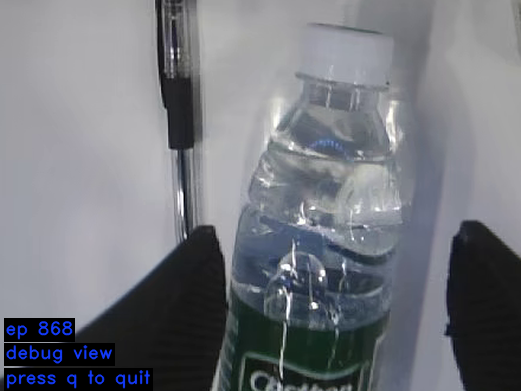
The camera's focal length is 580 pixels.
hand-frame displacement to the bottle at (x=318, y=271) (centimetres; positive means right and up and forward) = (-0.4, -5.3, 5.5)
